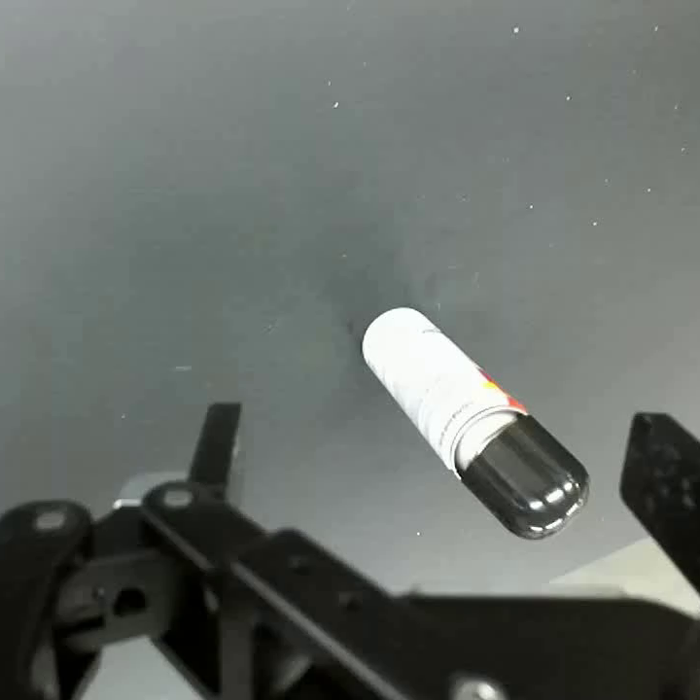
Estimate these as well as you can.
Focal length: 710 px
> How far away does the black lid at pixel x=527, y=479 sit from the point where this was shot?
approximately 361 mm
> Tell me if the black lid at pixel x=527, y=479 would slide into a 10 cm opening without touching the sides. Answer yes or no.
yes
